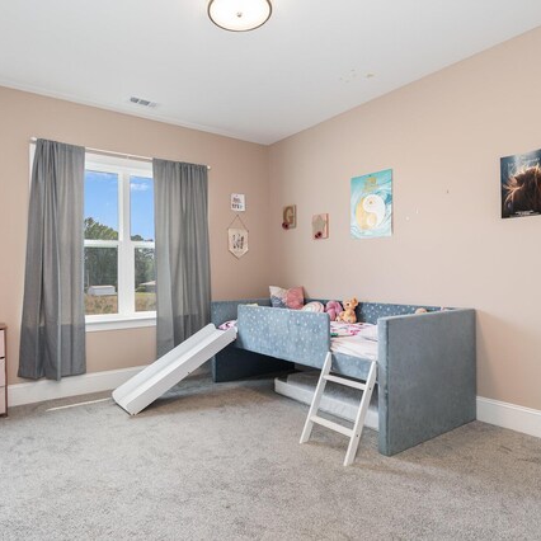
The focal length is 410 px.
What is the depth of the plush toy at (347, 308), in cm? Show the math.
Edge pixels: (351, 298), (351, 323)
Physical size ≈ 22.1 cm
Size in pixels = 323 - 298 = 25 px
Distance from the camera = focal length · physical size / size in pixels = 410 · 22.1 / 25 = 362.4 cm
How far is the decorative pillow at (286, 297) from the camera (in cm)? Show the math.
Edge pixels: (269, 297), (304, 298)
Physical size ≈ 35.5 cm
Size in pixels = √((304 - 269)² + (298 - 297)²) = 35 px
Distance from the camera = focal length · physical size / size in pixels = 410 · 35.5 / 35 = 415.9 cm
